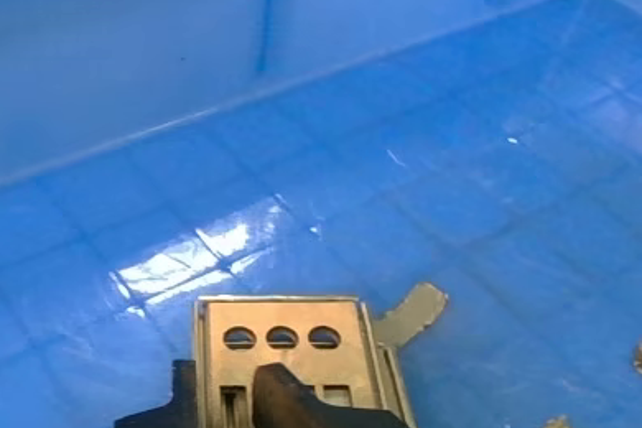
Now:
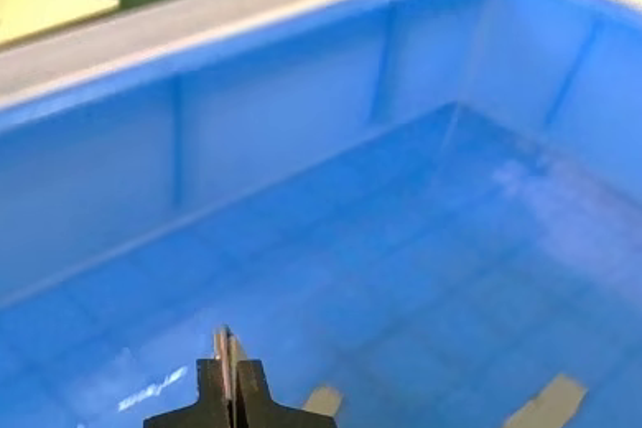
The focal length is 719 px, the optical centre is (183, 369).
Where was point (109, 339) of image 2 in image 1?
[173, 214]
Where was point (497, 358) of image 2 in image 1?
[634, 267]
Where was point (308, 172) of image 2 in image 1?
[410, 53]
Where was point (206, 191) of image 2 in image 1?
[293, 61]
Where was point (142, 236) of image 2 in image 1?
[216, 107]
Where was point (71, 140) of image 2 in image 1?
out of view
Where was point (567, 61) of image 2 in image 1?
out of view
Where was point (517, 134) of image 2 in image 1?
out of view
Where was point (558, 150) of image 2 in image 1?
out of view
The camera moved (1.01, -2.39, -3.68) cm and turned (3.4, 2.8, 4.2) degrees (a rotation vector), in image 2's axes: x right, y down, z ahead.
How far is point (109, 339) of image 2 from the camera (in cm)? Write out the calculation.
Match in image 1: (173, 214)
Lens distortion: small
With the camera's turn undone = (173, 214) rotated by (-3.4, -2.8, -4.2) degrees = (128, 260)
Parallax in y = 260 - 339 = -79 px
Pixels from centre = 260 - 369 = -109 px
Depth = (focal length · move down - pixels from centre · move ahead) / parallax = (719 · (-2.39) - (-109) · (-3.68)) / (-79) = (-1718.41 - 401.12) / (-79) = -2119.53 / (-79) = 26.8 cm
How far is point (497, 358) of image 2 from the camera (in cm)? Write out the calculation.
Match in image 1: (634, 267)
Lens distortion: small
With the camera's turn undone = (634, 267) rotated by (-3.4, -2.8, -4.2) degrees = (577, 282)
Parallax in x = 577 - 497 = 80 px
Pixels from centre = 577 - 183 = 394 px
Depth = (focal length · move right - pixels from centre · move ahead) / parallax = (719 · 1.01 - 394 · (-3.68)) / 80 = (726.19 - (-1449.92)) / 80 = 2176.11 / 80 = 27.2 cm
